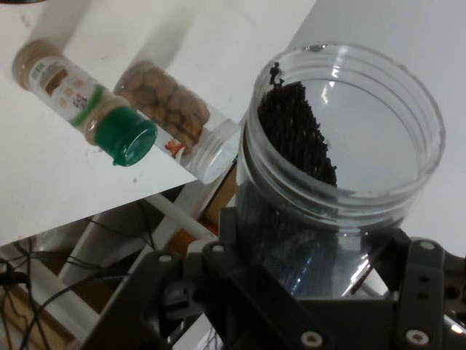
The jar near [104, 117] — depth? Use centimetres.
approx. 28.2 cm
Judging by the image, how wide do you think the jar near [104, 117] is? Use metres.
approx. 0.033 m
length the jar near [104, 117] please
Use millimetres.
approx. 107 mm
